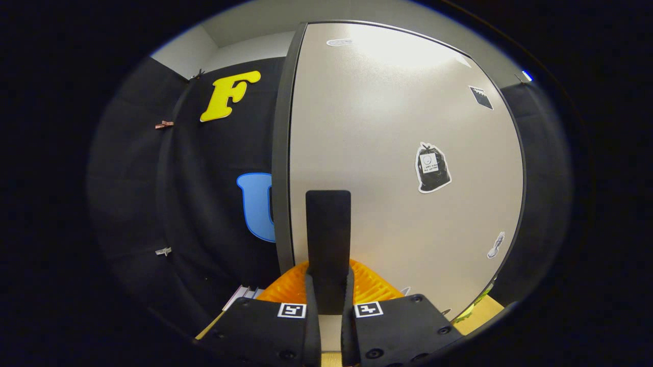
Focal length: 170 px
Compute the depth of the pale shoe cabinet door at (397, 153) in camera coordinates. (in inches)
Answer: approx. 5.6 in
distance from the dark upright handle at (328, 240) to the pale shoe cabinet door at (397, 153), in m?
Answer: approx. 0.105 m
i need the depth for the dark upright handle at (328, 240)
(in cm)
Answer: approx. 10.5 cm
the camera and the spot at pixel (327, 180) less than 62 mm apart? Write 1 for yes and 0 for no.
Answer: 0
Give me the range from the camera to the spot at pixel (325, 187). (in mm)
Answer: approx. 144 mm
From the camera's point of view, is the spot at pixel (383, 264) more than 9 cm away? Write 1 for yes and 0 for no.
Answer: 1
